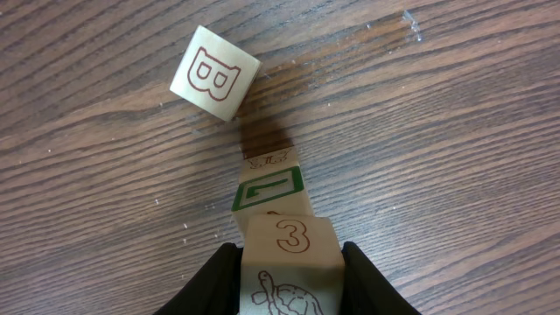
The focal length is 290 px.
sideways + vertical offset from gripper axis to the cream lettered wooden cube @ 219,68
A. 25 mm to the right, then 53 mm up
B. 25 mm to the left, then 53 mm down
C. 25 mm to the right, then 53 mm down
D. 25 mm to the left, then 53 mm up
D
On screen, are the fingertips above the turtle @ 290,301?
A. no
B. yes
B
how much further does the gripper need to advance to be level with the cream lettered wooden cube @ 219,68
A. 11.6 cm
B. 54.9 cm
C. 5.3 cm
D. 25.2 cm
C
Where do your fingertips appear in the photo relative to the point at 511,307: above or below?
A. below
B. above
B
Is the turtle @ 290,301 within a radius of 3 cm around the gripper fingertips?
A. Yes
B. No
A
